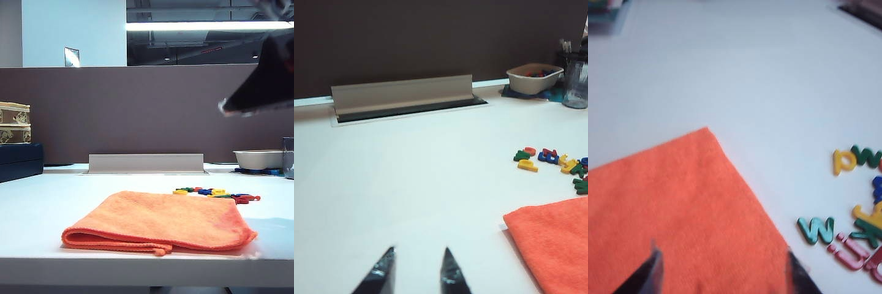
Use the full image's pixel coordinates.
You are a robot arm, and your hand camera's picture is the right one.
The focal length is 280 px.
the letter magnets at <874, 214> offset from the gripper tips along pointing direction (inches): 4.9
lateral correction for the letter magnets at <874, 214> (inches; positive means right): 4.8
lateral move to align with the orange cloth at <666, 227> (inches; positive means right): -2.4
